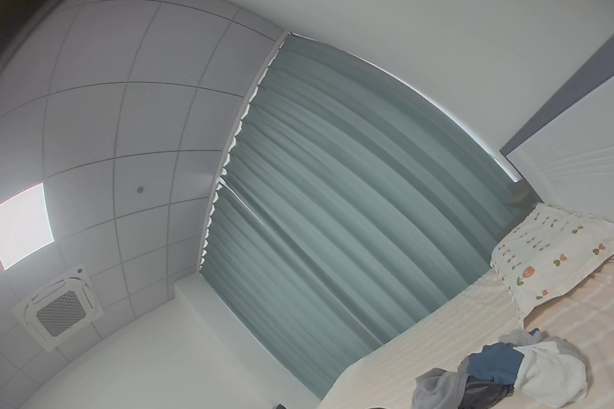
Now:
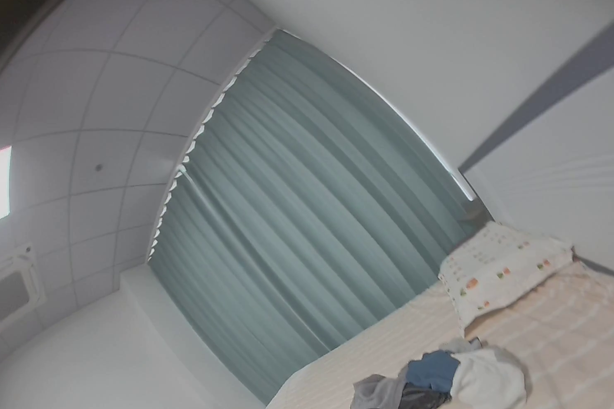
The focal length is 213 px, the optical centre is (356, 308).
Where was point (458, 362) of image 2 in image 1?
[522, 355]
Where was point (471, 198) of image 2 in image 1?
[516, 179]
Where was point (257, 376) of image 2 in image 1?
[310, 371]
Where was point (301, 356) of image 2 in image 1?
[354, 351]
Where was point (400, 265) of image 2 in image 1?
[449, 254]
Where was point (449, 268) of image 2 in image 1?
[502, 255]
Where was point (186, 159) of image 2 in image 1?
[224, 172]
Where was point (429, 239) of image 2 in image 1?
[477, 225]
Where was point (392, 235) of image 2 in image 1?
[439, 224]
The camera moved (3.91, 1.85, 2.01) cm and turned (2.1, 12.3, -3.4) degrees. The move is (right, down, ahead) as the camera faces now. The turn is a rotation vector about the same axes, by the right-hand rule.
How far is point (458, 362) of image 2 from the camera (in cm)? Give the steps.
Same point in image 1: (522, 355)
Lens distortion: too large to triangulate
Depth ≈ 43.1 cm
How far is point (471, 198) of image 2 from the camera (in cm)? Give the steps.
Same point in image 1: (516, 179)
Lens distortion: too large to triangulate
Depth ≈ 120.4 cm
